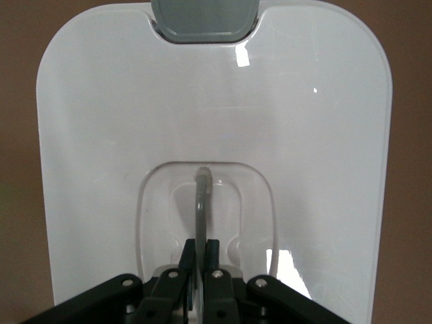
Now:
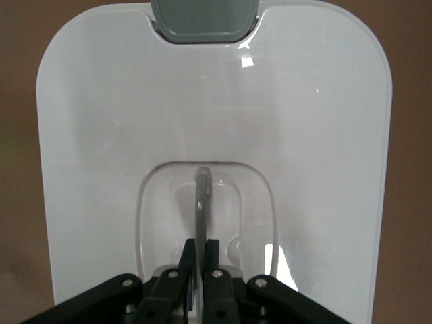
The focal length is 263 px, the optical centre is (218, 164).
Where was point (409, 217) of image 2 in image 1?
[402, 259]
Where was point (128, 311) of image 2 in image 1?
on the gripper
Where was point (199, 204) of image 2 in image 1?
moved
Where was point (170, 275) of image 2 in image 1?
on the gripper
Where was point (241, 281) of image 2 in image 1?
on the gripper
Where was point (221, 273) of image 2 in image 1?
on the gripper
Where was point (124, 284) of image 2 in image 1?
on the gripper
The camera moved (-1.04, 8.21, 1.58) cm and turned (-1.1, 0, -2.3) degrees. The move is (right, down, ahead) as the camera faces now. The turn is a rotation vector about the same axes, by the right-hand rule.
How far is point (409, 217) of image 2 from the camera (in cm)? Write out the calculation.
Match in image 1: (402, 259)
Lens distortion: small
With the camera's turn undone = (402, 259) rotated by (1.1, 0, 2.3) degrees = (397, 261)
Parallax in y = 261 - 217 = 44 px
Pixels from centre = 261 - 164 = 97 px
Depth = (focal length · move down - pixels from centre · move ahead) / parallax = (263 · 8.21 - 97 · 1.58) / 44 = (2159.23 - 153.26) / 44 = 2005.97 / 44 = 45.6 cm
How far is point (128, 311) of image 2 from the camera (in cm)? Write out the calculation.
Match in image 1: it moves with the camera, so can't triangulate
Depth by eye ≈ 10.8 cm
